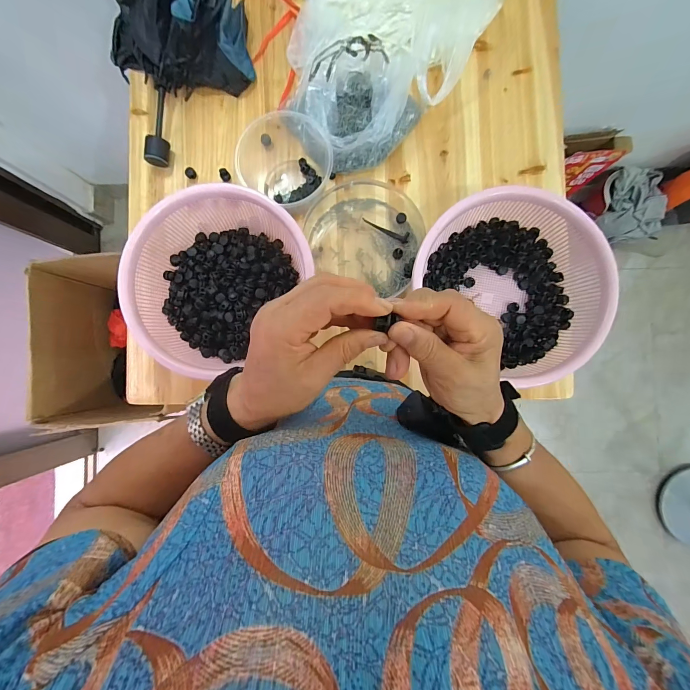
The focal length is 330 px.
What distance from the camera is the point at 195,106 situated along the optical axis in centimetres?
60.2

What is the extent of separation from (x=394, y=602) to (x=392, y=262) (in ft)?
1.62

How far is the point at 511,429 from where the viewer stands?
0.27 metres

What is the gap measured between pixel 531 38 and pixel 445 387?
2.386ft

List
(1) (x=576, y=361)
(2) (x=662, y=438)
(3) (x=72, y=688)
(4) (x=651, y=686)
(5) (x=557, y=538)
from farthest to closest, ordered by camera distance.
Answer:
(2) (x=662, y=438)
(1) (x=576, y=361)
(5) (x=557, y=538)
(4) (x=651, y=686)
(3) (x=72, y=688)

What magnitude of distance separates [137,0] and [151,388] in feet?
2.07

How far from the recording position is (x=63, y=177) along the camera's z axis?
1.23 m

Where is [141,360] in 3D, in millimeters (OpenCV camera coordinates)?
(-361, 28, 585)

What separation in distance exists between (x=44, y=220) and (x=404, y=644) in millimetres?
1813

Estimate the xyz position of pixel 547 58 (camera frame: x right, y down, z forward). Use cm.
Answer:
(35.8, -50.6, 58.1)

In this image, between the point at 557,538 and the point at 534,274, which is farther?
the point at 534,274

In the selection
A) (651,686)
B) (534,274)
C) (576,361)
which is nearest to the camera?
(651,686)

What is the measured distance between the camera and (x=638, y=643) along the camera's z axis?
18.4cm

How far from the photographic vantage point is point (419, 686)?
0.417 feet

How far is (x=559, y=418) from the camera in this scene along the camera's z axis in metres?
1.42

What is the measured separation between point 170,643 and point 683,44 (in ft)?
7.41

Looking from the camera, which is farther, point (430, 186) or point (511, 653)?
point (430, 186)

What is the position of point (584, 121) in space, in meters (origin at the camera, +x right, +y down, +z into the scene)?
(1.251, -1.168, 1.719)

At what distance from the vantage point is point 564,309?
1.729 feet

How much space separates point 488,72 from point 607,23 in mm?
1586

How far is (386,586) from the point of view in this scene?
157mm

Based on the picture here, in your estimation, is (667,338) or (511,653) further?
(667,338)

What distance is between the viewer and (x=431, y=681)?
0.13m
